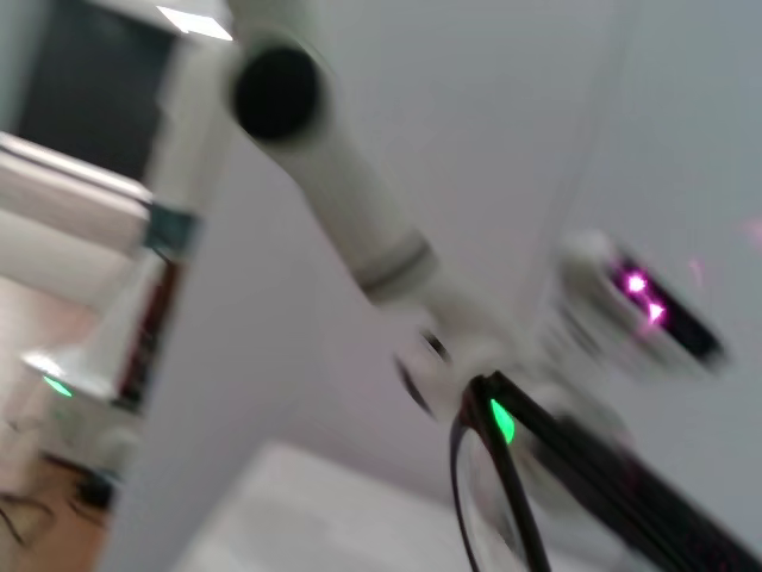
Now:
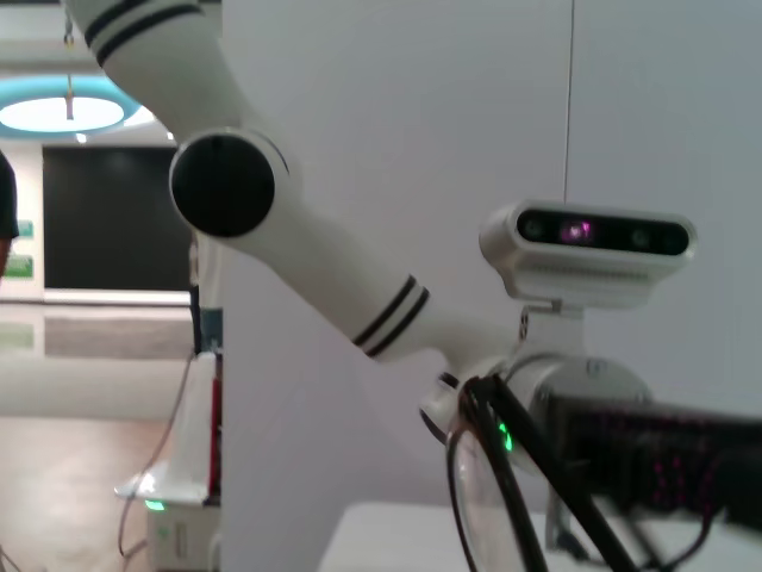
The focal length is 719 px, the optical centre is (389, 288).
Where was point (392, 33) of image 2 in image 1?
[453, 19]
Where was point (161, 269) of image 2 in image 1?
[124, 159]
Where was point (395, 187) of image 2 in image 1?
[409, 163]
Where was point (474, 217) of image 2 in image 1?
[471, 215]
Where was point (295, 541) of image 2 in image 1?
[207, 459]
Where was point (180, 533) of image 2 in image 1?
[76, 422]
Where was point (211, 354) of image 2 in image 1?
[156, 256]
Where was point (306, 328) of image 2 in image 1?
[282, 266]
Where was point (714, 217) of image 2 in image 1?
[682, 287]
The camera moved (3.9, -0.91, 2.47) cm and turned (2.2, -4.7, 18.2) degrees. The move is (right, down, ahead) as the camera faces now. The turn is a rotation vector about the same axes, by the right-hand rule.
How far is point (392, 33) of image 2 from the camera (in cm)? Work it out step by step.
Match in image 1: (453, 19)
Lens distortion: small
Corrected for the turn = (453, 19) rotated by (-2.2, 4.7, -18.2) degrees = (428, 33)
Shift in x = 428 - 392 = 36 px
Pixels from centre = 428 - 389 = 39 px
Depth = (focal length · move right - pixels from centre · move ahead) / shift = (719 · 3.9 - 39 · 2.47) / 36 = (2804.1 - 96.33) / 36 = 2707.77 / 36 = 75.2 cm
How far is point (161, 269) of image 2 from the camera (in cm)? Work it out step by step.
Match in image 1: (124, 159)
Lens distortion: small
Corrected for the turn = (124, 159) rotated by (-2.2, 4.7, -18.2) degrees = (168, 267)
Shift in x = 168 - 161 = 7 px, too small to triangulate
Depth by eye ≈ 414.4 cm
